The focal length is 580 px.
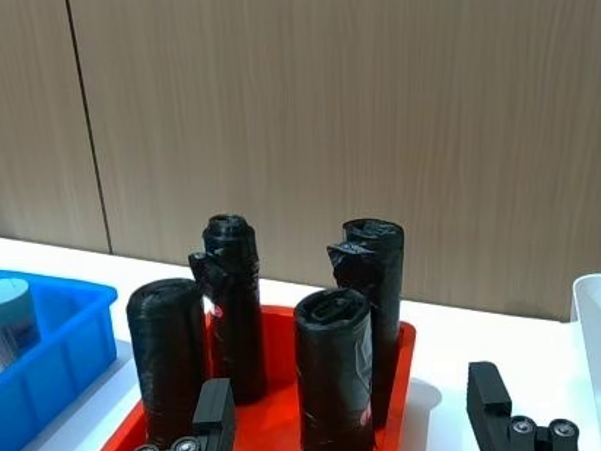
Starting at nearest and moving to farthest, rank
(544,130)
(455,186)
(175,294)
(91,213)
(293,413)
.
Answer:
1. (175,294)
2. (293,413)
3. (544,130)
4. (455,186)
5. (91,213)

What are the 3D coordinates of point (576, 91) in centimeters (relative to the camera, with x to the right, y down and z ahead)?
(25.0, -12.1, 49.9)

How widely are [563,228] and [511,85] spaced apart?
0.15 m

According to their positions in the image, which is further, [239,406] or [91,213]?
[91,213]

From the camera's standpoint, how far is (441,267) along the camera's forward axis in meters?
0.62

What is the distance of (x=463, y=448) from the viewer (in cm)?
44.0

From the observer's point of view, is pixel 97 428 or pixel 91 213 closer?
pixel 97 428

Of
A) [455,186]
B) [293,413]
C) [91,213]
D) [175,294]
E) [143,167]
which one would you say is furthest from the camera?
[91,213]

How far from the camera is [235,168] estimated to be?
2.181 feet

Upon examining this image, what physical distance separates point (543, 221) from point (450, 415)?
0.22 meters

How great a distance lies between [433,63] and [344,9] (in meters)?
0.10

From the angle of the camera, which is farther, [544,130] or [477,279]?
[477,279]

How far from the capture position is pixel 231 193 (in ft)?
2.23

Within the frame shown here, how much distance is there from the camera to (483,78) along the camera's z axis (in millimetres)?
526

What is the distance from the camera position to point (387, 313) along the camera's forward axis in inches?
16.72

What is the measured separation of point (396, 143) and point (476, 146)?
8.1 cm

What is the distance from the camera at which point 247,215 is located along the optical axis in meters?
0.68

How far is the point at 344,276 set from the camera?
0.42 meters

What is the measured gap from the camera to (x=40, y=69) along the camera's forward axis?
2.324ft

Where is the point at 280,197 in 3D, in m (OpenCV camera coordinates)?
(-0.022, -0.032, 0.659)

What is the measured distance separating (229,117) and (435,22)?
24.6cm

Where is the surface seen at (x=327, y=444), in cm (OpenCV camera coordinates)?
(1.6, 13.0, 34.5)

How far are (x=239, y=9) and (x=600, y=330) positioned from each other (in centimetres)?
45.5
